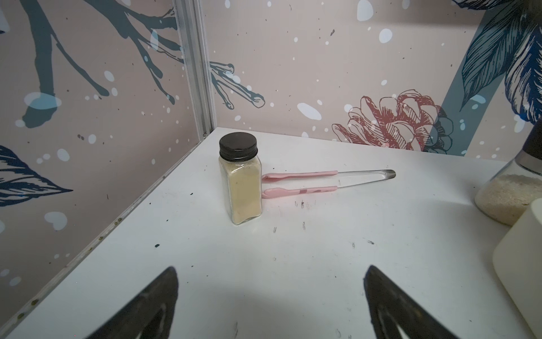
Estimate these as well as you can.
<question>Side offset from my fingertips to the spice jar?</question>
<answer>0.033 metres to the left, more or less.</answer>
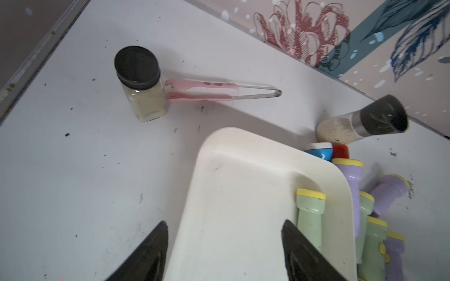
<question>Side offset from my fingertips to the tray @ [231, 190]?</question>
<answer>0.012 metres to the right, more or less.</answer>
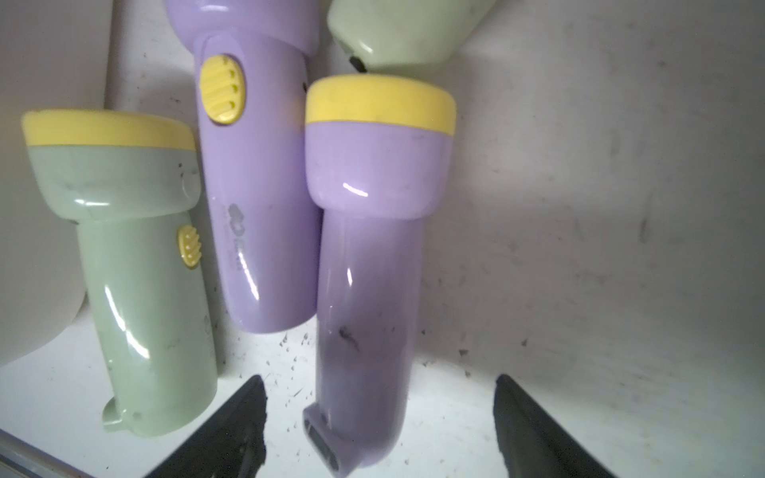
<question>Side offset from my fingertips to the lilac flashlight @ [369, 290]?</question>
<answer>0.004 metres to the left, more or less.</answer>
